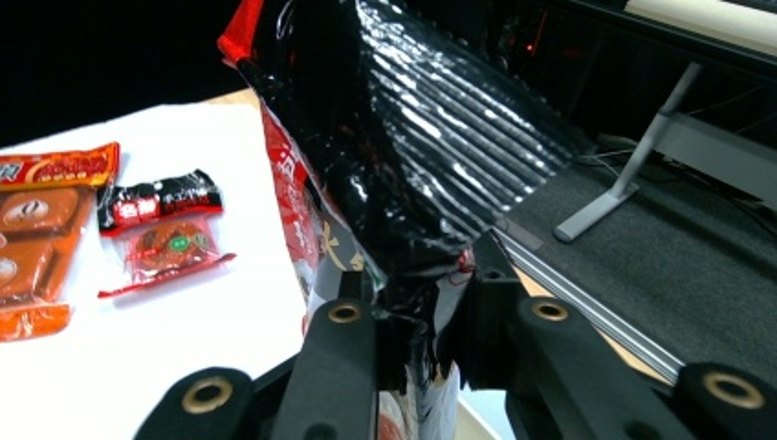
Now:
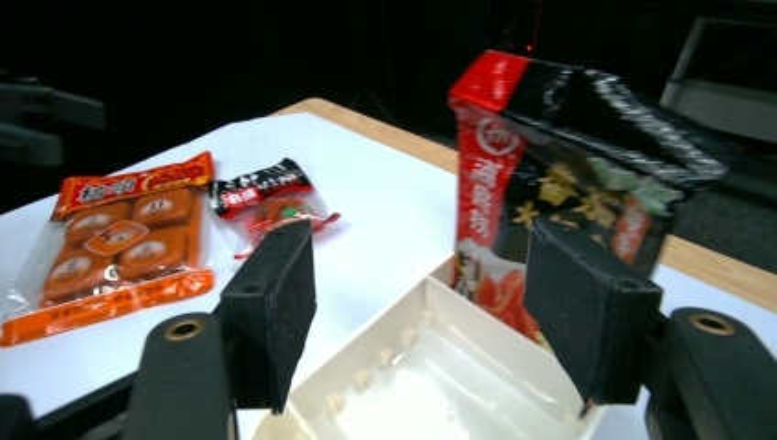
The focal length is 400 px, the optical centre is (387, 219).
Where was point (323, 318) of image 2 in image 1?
hidden
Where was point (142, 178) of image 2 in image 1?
[31, 164]
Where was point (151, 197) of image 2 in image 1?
[28, 194]
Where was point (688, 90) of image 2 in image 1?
[676, 125]
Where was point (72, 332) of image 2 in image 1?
out of view
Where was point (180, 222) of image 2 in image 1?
[55, 233]
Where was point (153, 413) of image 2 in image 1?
on the gripper
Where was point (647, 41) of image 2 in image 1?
[649, 63]
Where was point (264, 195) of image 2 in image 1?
[163, 211]
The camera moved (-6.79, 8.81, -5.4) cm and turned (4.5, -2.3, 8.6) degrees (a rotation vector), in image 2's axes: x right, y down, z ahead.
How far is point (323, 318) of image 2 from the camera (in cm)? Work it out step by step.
Match in image 1: hidden, so can't triangulate
Depth ≈ 35.0 cm
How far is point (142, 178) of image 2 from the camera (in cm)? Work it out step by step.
Match in image 1: (31, 164)
Lens distortion: small
Corrected for the turn = (31, 164) rotated by (-4.5, 2.3, -8.6) degrees = (58, 247)
Parallax in x = 58 − 142 = -84 px
Pixels from centre = 58 − 387 = -329 px
Depth = (focal length × move right − pixels from centre × move ahead) / parallax = (400 × (-6.79) − (-329) × (-5.4)) / (-84) = (-2716 − 1776.6) / (-84) = -4492.6 / (-84) = 53.5 cm
